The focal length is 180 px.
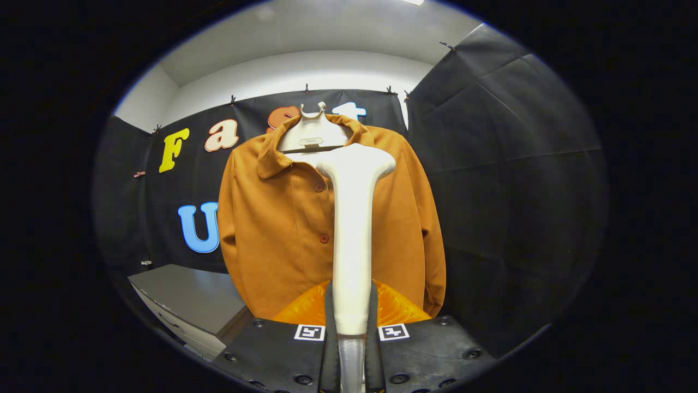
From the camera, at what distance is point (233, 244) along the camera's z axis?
286 mm

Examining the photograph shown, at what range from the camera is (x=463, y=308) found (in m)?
0.527

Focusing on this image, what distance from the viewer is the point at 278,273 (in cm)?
28.4

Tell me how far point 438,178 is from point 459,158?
0.189m

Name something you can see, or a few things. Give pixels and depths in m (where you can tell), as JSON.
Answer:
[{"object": "grey cabinet", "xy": [188, 297]}, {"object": "white hanger form", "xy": [312, 134]}, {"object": "garment steamer", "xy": [353, 229], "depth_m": 0.129}, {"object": "brown-orange buttoned jacket", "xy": [278, 229], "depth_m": 0.297}]

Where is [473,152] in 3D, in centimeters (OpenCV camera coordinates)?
(47.7, -23.6, 56.5)

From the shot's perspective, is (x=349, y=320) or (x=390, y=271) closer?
(x=349, y=320)

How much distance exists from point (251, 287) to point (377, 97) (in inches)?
52.38

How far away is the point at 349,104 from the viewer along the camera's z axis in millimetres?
968

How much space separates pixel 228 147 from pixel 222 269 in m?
0.778

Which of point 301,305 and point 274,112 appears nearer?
point 301,305

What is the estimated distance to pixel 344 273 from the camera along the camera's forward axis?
0.116 metres

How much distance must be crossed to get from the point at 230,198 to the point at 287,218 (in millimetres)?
140

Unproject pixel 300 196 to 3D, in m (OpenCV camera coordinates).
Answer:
(-0.094, -0.014, 0.307)

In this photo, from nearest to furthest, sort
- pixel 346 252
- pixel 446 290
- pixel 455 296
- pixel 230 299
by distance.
pixel 346 252 → pixel 230 299 → pixel 455 296 → pixel 446 290

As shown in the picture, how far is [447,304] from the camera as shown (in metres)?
0.635

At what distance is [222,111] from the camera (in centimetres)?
77.7

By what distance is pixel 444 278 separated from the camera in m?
0.328
